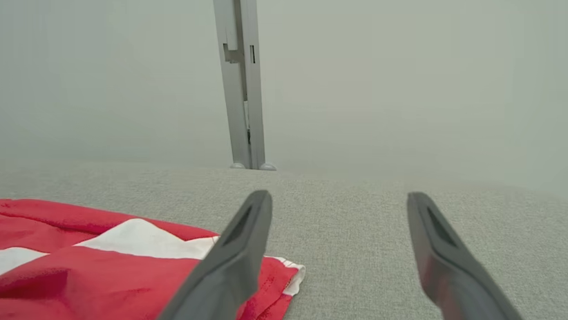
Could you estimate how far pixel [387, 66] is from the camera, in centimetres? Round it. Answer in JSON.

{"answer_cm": 67}

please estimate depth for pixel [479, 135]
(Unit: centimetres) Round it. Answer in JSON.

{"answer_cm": 69}

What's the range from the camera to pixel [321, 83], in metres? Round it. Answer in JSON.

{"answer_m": 0.71}

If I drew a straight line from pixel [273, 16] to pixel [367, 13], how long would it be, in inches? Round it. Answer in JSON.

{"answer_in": 7}

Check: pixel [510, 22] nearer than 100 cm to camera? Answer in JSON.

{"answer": true}

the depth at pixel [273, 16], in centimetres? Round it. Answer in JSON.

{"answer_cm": 68}

